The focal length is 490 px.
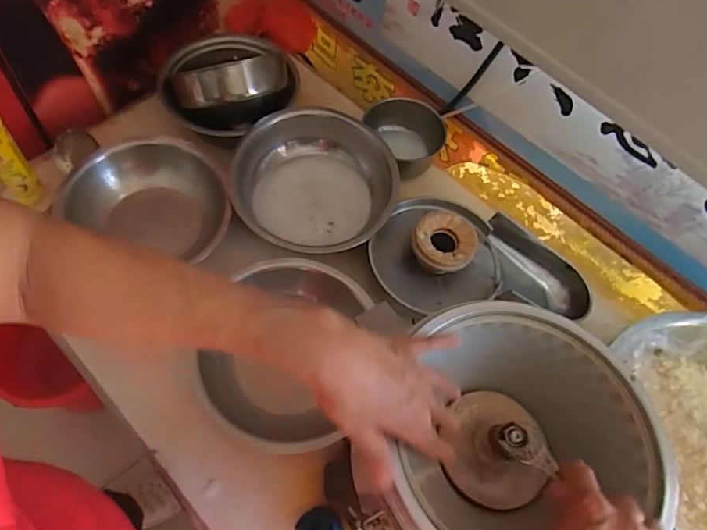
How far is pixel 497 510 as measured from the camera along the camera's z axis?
45.6 centimetres

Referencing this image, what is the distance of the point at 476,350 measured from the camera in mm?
491

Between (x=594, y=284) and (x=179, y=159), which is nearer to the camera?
(x=179, y=159)

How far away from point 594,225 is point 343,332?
0.826 metres

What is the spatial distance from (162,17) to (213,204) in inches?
16.26

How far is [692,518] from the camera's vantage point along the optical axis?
0.766 meters

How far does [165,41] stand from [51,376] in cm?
71.7

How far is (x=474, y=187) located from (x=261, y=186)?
1.599ft

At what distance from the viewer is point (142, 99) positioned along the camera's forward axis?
1.090 meters

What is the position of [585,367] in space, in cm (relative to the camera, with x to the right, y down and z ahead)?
(20.6, 9.2, 47.0)

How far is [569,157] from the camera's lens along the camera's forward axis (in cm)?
94.0

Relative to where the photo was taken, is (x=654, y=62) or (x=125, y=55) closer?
(x=654, y=62)

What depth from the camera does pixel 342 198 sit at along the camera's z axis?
1.016 meters

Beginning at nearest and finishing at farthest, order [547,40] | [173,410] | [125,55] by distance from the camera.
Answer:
1. [173,410]
2. [547,40]
3. [125,55]

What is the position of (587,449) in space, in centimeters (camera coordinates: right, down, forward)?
(20.8, 16.5, 46.9)

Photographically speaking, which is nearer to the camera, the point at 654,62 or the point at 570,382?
the point at 570,382

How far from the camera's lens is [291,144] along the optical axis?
3.288 feet

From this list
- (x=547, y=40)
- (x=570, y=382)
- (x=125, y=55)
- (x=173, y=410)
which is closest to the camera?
(x=570, y=382)

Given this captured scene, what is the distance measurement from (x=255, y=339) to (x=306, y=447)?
464 mm

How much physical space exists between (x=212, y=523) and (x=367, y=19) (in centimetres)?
101.8

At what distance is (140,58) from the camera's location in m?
1.025

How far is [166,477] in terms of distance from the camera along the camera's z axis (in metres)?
0.742

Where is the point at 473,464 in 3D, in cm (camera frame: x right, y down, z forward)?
(10.7, 18.1, 46.3)
